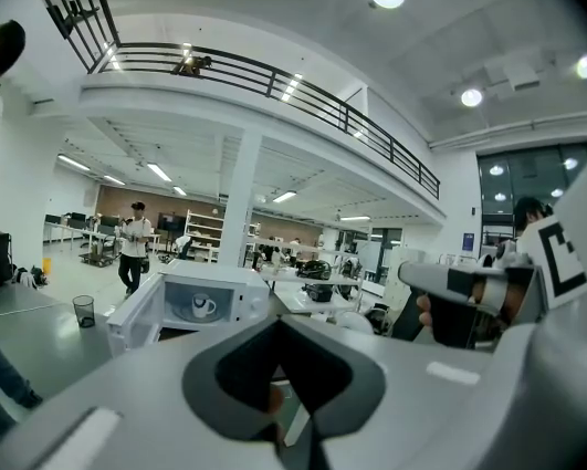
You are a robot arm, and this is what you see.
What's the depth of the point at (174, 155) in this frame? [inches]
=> Roughly 112.2 in.
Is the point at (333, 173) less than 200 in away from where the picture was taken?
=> Yes.
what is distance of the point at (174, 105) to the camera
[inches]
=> The camera is 50.1 in from the point at (174, 105).
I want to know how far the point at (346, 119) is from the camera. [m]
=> Estimated at 2.426 m.
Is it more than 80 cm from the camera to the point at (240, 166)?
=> Yes.
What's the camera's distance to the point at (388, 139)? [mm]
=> Looks like 3024 mm.
